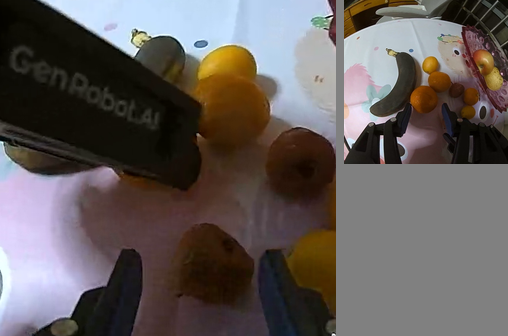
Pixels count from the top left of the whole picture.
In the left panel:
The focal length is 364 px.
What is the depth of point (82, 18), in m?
0.314
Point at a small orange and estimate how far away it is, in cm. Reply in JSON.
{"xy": [328, 269], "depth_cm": 12.0}
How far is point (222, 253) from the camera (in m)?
0.134
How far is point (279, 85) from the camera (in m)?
0.223
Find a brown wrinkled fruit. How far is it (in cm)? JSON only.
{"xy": [213, 269], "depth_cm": 13.2}
